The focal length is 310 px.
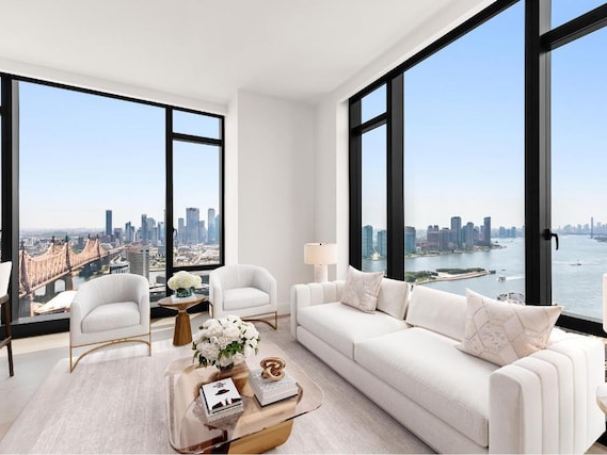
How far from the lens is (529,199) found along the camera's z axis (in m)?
2.15

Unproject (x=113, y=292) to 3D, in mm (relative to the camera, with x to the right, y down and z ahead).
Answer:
(-1976, 679, 3274)

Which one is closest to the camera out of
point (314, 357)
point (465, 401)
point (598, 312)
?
point (465, 401)

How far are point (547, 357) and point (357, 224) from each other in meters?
2.83

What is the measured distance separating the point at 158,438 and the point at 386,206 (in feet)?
9.69

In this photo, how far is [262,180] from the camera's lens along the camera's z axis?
14.3 feet

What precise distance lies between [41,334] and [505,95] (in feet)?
17.3

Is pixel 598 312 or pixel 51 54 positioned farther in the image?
pixel 51 54

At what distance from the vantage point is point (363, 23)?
2.87 meters

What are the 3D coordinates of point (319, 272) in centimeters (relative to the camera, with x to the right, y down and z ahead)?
(20, 55, 378)

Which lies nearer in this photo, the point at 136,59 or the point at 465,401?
the point at 465,401

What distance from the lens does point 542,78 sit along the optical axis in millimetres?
2102

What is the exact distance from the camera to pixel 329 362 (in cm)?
262

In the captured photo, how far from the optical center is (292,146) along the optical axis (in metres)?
4.58

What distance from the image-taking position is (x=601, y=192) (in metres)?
1.88

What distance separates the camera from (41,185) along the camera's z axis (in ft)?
12.4

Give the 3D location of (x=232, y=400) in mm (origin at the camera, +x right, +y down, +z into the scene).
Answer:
(-366, 892, 1601)

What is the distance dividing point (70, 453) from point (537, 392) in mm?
2379

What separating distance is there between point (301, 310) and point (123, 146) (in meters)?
3.27

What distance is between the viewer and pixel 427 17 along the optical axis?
2.77m

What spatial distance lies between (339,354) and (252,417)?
1.09 m

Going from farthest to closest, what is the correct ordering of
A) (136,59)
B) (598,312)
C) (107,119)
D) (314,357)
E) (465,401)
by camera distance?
(107,119) → (136,59) → (314,357) → (598,312) → (465,401)

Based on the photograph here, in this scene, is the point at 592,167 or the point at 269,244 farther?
the point at 269,244
